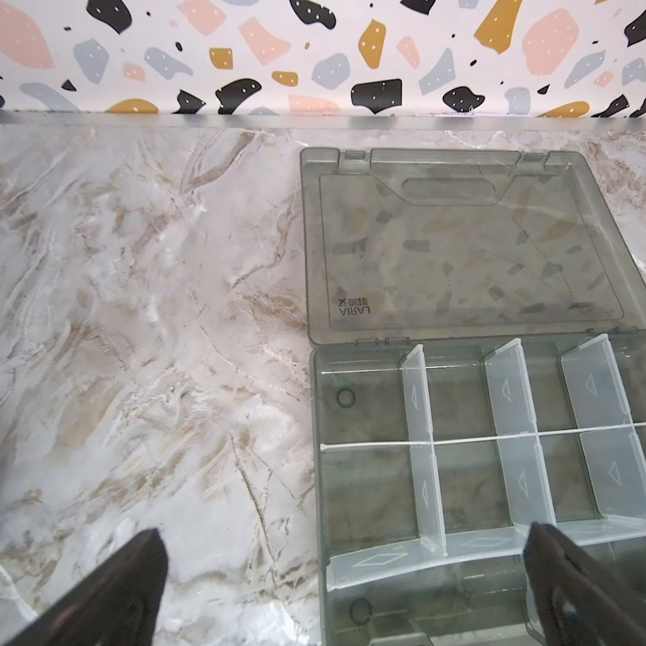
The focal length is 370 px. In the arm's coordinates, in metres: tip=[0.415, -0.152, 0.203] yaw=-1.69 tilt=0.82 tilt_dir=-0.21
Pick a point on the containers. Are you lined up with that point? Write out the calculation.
Containers: at (465, 490)
Going straight down, the gripper lands at: (323, 512)
Error right in the picture: about 0.113 m
Error up in the picture: about 0.010 m
Picture right, in the arm's axes = (cos(yaw), sin(yaw)) = (cos(-1.69), sin(-1.69)) = (-0.119, -0.993)
Picture up, in the arm's axes = (-sin(yaw), cos(yaw)) = (0.993, -0.119)
Move = error right * picture right + error up * picture up = 0.113 * (-0.119, -0.993) + 0.010 * (0.993, -0.119) = (-0.004, -0.113) m
New position = tip + move = (0.415, -0.152) + (-0.004, -0.113) = (0.411, -0.265) m
Distance to move = sqrt((-0.004)^2 + (-0.113)^2) = 0.113 m
Lined up (within 0.02 m)? 0.113 >= 0.02, so no
